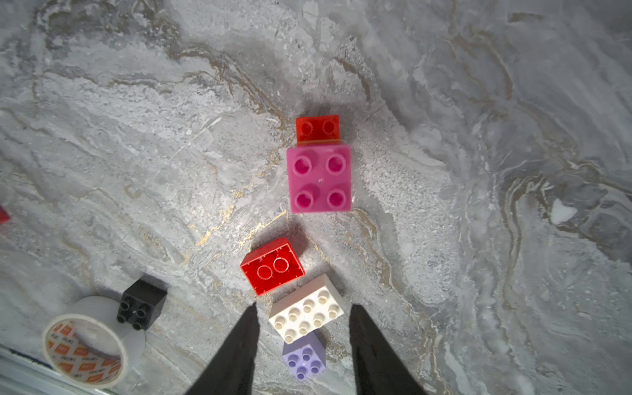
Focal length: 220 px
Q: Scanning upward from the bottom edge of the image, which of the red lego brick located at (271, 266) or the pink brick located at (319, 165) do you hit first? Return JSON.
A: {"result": "the red lego brick"}
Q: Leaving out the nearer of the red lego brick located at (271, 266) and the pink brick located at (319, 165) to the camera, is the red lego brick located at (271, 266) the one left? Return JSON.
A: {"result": "yes"}
